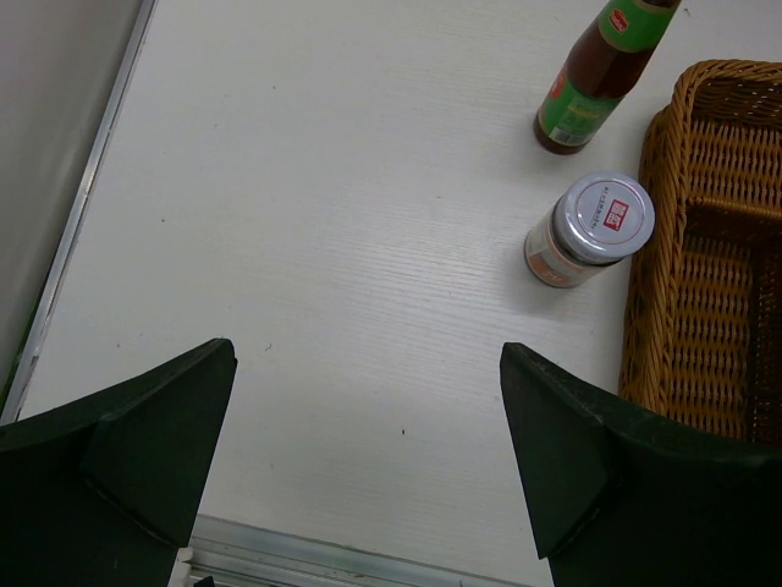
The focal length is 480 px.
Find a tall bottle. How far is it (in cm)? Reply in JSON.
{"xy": [606, 61], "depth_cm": 31.6}
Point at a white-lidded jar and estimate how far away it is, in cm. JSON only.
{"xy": [601, 220], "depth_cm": 31.5}
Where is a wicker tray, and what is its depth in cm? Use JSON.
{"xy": [701, 361], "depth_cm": 38.3}
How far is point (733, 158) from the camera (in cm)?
41.7
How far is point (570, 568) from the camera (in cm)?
9.3
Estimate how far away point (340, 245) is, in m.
0.41
